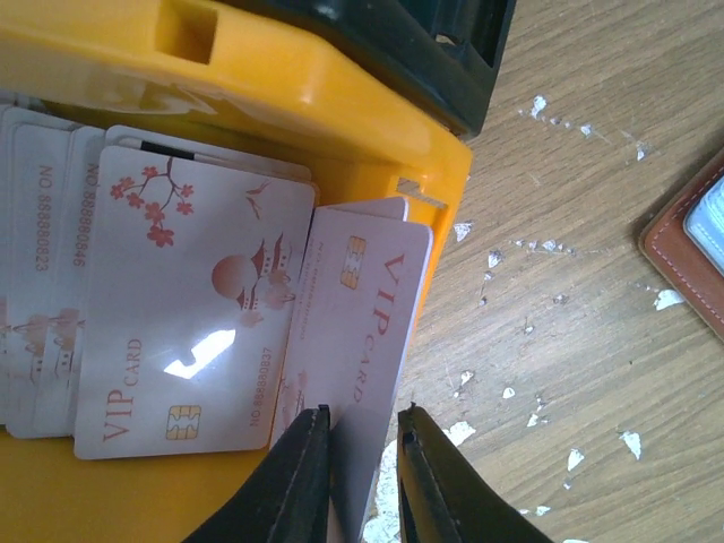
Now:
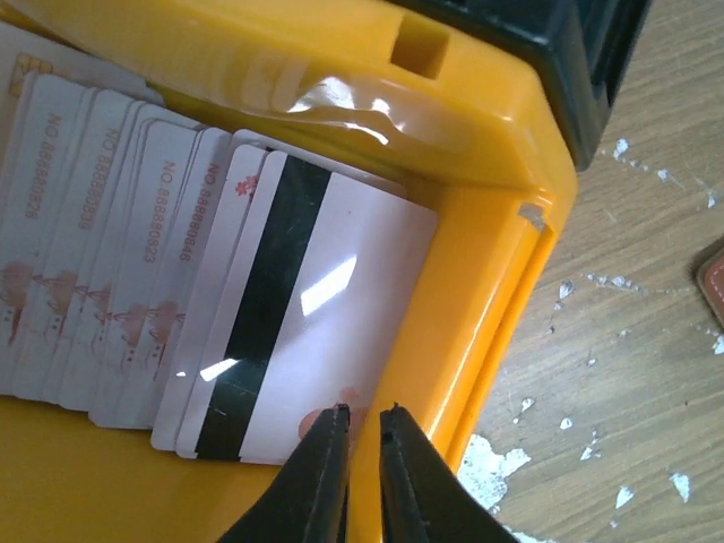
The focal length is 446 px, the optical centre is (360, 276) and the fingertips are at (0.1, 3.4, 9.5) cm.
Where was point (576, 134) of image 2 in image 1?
[438, 101]
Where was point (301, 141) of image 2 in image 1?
[182, 134]
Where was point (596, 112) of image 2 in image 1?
[466, 75]
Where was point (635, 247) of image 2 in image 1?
[563, 208]
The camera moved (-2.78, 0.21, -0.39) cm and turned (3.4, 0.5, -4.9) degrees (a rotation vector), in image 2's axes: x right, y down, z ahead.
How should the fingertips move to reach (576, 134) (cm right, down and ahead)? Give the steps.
Same point in image 1: (438, 101)
Lens distortion: small
With the camera's turn undone = (438, 101) rotated by (-3.4, -0.5, 4.9) degrees = (446, 138)
Disparity in x = 446 - 576 = -130 px
Pixels from centre = 446 - 360 = 86 px
Depth = (focal length * move right - pixels from centre * move ahead) / disparity = (446 * (-2.78) - 86 * (-0.39)) / (-130) = (-1239.88 - (-33.54)) / (-130) = -1206.34 / (-130) = 9.3 cm
Right of the camera = (x - centre x) * depth / focal length = (576 - 360) * 9.3 / 446 = 4.5 cm
Down from the camera = (y - centre y) * depth / focal length = (134 - 276) * 9.3 / 446 = -3.0 cm
From the fingertips = (right, down, depth) - fingertips = (4.5, -3.0, 9.3) - (0.1, 3.4, 9.5) = (4.4, -6.4, -0.2) cm
If I closed now, would that point be between the fingertips? no
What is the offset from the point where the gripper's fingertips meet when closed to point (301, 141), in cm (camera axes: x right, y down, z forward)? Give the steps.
Same point in image 1: (182, 134)
Lens distortion: small
With the camera's turn undone = (182, 134) rotated by (-3.4, -0.5, 4.9) degrees = (192, 148)
Disparity in x = 192 - 301 = -109 px
Pixels from centre = 192 - 360 = -168 px
Depth = (focal length * move right - pixels from centre * move ahead) / disparity = (446 * (-2.78) - (-168) * (-0.39)) / (-109) = (-1239.88 - 65.52) / (-109) = -1305.4 / (-109) = 12.0 cm
Right of the camera = (x - centre x) * depth / focal length = (301 - 360) * 12.0 / 446 = -1.6 cm
Down from the camera = (y - centre y) * depth / focal length = (141 - 276) * 12.0 / 446 = -3.6 cm
From the fingertips = (right, down, depth) - fingertips = (-1.6, -3.6, 12.0) - (0.1, 3.4, 9.5) = (-1.7, -7.0, 2.5) cm
If I closed now, would that point be between the fingertips? no
